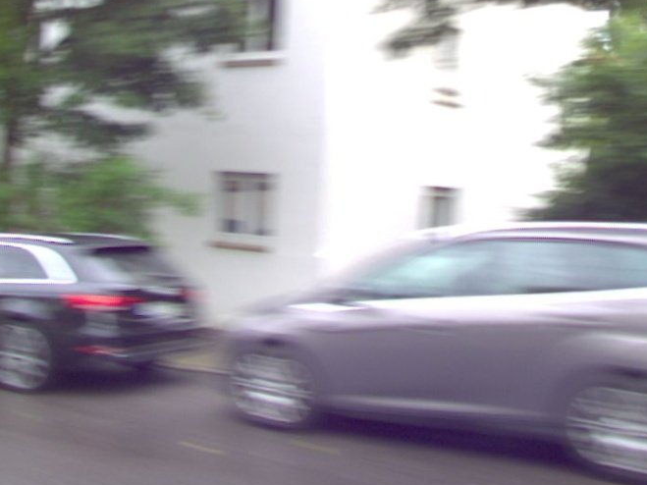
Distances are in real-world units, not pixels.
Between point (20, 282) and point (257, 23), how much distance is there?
15.6 feet

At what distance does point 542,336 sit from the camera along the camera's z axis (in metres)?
5.84

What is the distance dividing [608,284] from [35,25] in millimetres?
9142

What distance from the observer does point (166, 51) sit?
1144cm

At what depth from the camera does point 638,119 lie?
15.7 meters

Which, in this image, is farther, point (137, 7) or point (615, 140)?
point (615, 140)

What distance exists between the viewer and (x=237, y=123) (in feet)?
51.0

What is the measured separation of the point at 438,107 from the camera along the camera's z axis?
1720 centimetres

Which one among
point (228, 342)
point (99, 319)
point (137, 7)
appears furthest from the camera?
point (137, 7)

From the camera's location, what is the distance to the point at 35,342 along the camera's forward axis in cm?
890

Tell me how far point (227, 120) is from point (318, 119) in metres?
1.80

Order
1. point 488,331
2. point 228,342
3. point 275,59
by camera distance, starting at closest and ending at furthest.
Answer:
point 488,331
point 228,342
point 275,59

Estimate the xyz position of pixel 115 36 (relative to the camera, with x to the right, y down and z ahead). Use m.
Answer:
(-2.42, -2.32, 11.25)

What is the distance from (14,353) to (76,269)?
100 centimetres

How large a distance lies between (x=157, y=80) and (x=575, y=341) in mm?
7808

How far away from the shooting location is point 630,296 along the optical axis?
566cm

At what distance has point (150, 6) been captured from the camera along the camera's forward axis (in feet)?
38.0

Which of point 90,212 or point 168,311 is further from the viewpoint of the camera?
point 90,212

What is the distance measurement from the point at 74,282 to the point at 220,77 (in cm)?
773

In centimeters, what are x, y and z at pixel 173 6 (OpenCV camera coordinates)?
(-180, -275, 1162)

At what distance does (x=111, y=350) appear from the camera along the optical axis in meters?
8.52

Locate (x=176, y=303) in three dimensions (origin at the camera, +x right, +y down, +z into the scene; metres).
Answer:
(-1.38, 0.55, 9.17)

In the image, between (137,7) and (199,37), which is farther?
(137,7)
